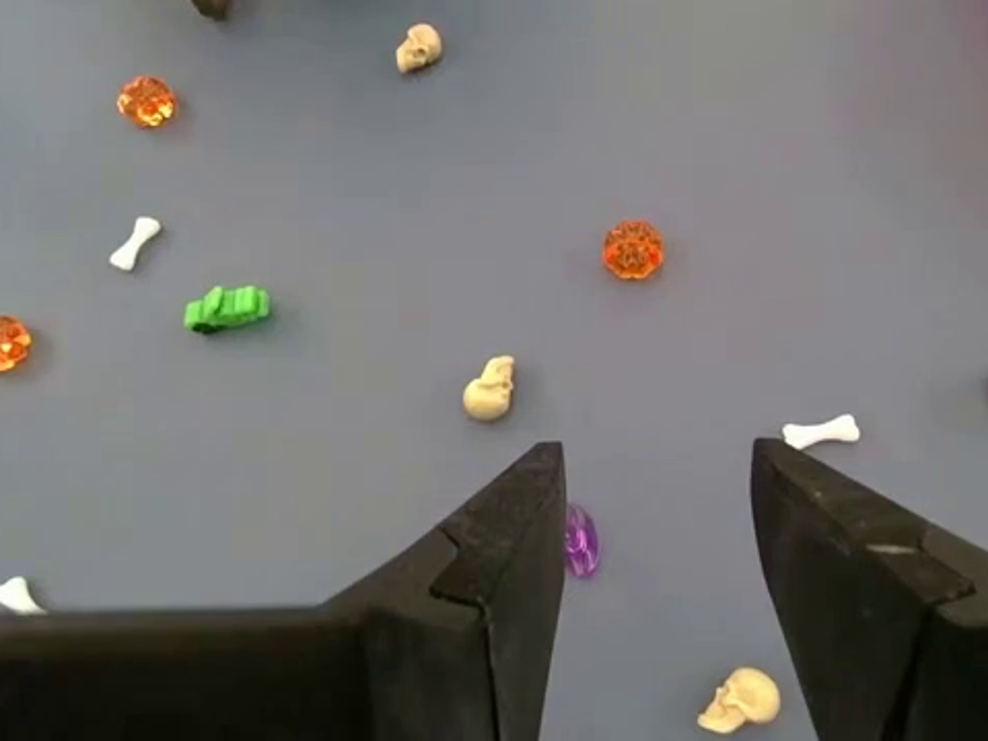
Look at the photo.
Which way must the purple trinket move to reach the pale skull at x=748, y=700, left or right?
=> Right.
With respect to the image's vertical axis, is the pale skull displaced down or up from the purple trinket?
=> Down.
